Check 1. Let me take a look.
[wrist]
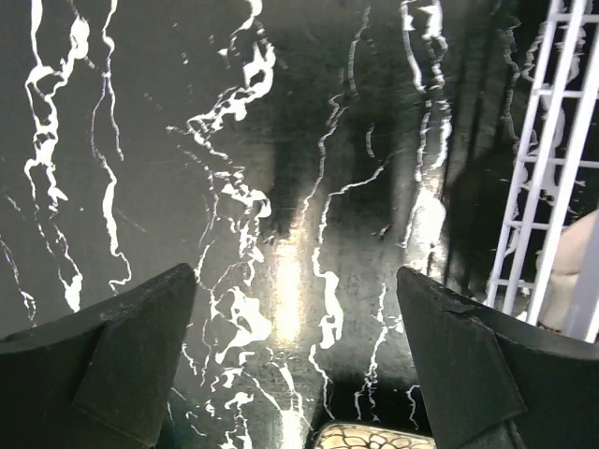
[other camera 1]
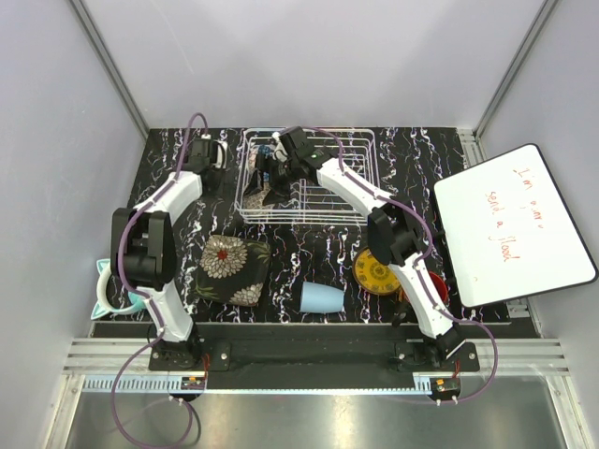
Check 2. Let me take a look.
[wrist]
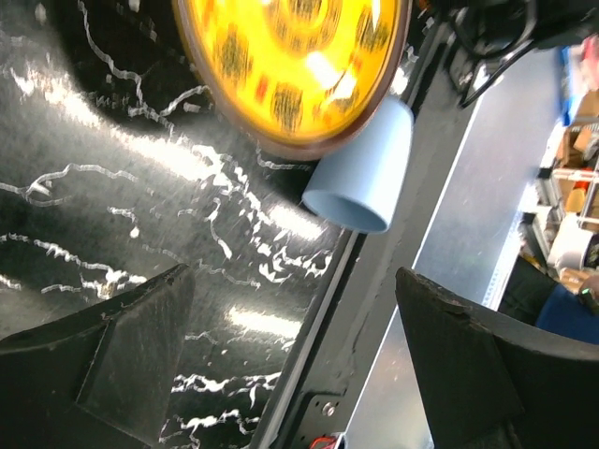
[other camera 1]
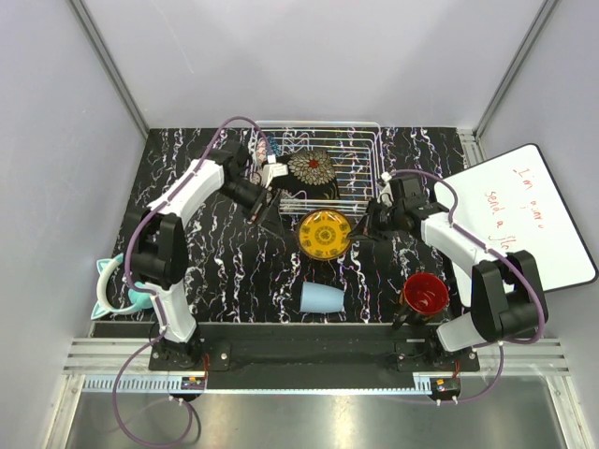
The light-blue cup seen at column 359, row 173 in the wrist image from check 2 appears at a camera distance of 0.283 m.
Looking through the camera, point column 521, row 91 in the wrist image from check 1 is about 0.182 m away.
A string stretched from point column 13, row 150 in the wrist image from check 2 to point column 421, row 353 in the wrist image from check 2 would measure 0.216 m.
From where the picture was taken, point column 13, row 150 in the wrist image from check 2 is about 0.186 m away.
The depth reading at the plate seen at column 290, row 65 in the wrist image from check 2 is 0.185 m.
